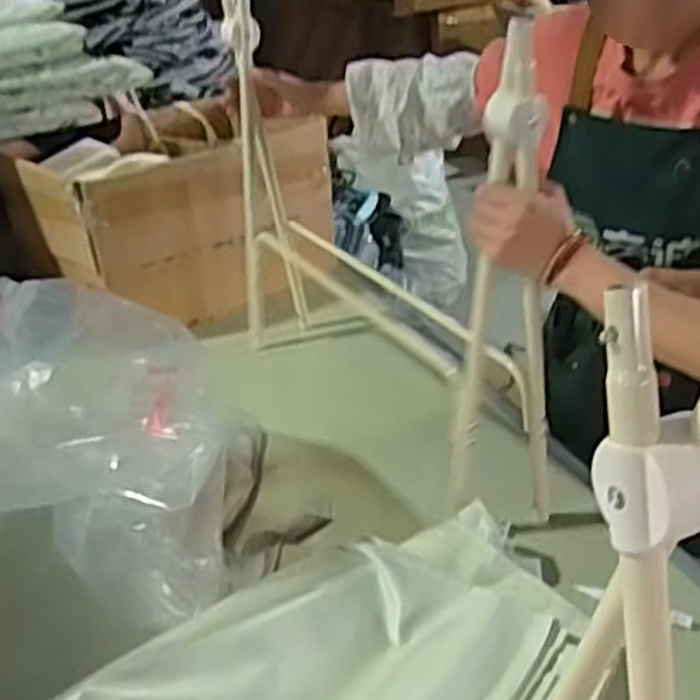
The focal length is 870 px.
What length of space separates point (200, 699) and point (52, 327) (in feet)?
1.85

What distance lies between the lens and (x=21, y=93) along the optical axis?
172.0cm

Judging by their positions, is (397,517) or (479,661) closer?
(479,661)

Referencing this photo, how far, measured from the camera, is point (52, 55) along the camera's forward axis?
5.710 feet

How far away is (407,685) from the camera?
816 millimetres

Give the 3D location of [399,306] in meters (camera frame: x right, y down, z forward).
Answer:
(0.098, -0.083, 1.695)

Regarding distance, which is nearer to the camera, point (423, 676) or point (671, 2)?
point (423, 676)

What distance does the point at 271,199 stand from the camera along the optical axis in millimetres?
1527

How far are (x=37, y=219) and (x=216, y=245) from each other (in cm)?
31.4

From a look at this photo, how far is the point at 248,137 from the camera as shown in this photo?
4.806 feet

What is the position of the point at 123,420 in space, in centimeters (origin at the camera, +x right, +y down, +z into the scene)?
(-32.1, 10.2, 126.2)

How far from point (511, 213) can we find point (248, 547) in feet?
1.74

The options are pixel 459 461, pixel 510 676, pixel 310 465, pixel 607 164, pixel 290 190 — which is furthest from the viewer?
pixel 290 190

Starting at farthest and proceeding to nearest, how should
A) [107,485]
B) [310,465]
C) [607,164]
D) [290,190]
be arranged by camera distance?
[290,190], [310,465], [607,164], [107,485]

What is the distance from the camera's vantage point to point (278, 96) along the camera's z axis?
57.63 inches

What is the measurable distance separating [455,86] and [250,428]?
61.4 centimetres

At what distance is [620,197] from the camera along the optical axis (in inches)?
45.44

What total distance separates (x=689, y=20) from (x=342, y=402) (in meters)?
0.88

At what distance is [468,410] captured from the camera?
1010 millimetres

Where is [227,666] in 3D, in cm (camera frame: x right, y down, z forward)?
(-11.7, 30.4, 82.2)

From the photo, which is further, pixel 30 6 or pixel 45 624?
pixel 30 6

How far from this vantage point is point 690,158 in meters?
1.08

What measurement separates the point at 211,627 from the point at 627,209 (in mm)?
747
